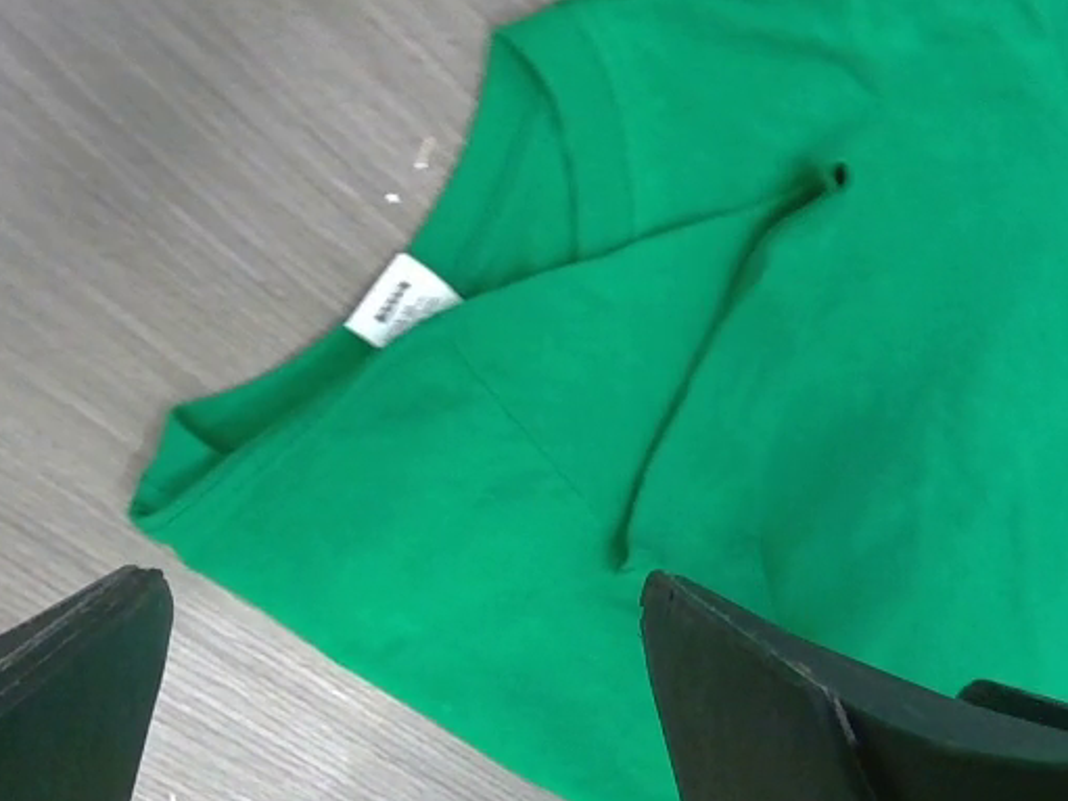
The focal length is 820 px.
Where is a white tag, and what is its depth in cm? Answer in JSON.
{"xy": [408, 291], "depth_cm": 26.8}
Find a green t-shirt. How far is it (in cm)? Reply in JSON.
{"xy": [757, 235], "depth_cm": 29.4}
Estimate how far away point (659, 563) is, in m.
0.313
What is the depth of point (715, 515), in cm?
31.6
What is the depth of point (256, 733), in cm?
28.7
